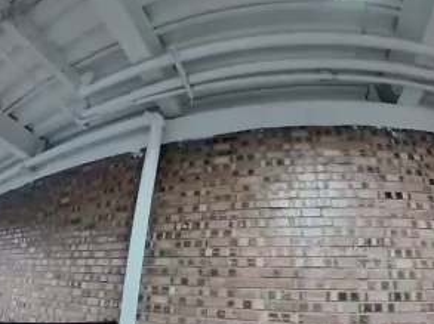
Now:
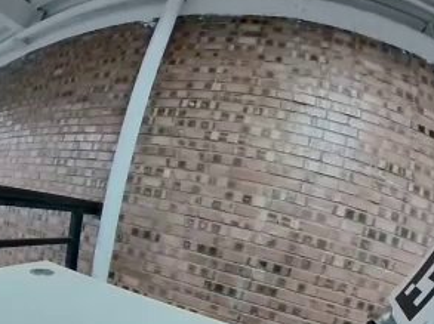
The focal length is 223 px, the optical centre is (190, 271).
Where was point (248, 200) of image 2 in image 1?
[248, 305]
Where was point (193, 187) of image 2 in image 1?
[197, 300]
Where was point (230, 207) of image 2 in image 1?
[233, 314]
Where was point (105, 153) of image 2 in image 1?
[115, 275]
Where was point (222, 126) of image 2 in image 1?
[214, 242]
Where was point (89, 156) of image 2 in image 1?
[101, 278]
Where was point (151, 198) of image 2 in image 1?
[161, 315]
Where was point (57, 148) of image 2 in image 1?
[70, 271]
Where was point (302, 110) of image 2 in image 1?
[279, 214]
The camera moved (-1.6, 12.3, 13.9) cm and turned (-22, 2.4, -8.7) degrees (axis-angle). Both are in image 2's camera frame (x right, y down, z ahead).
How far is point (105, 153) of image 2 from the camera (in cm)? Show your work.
In image 1: (115, 275)
Lens distortion: too large to triangulate
Estimated depth ≈ 126.8 cm
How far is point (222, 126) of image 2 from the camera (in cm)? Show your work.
In image 1: (214, 242)
Lens distortion: too large to triangulate
Estimated depth ≈ 106.3 cm
